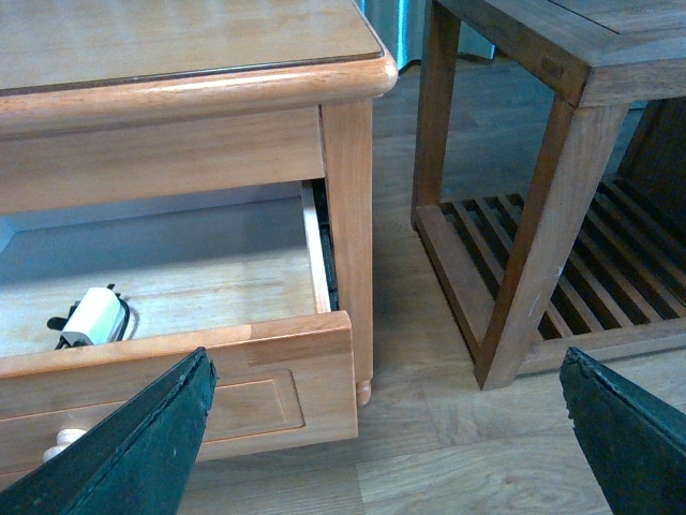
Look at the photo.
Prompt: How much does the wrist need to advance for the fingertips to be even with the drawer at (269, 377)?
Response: approximately 0.113 metres

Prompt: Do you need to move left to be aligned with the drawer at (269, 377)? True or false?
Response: true

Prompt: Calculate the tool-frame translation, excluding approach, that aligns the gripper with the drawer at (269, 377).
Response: 0.053 metres to the left / 0.120 metres down

